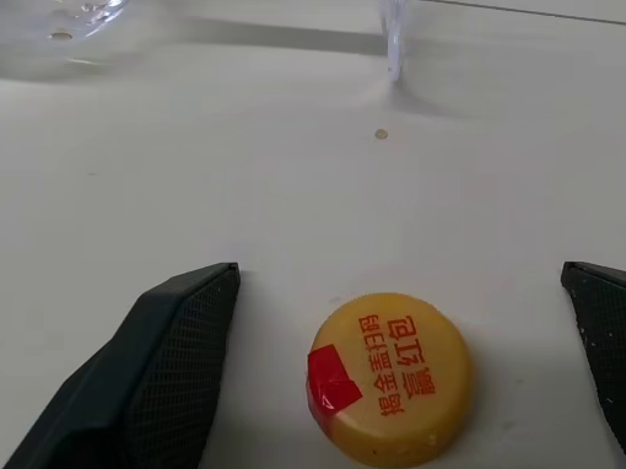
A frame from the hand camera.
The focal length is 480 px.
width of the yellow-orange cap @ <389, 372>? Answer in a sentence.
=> A grasp on the yellow-orange cap @ <389, 372> requires a jaw opening of about 2.9 centimetres.
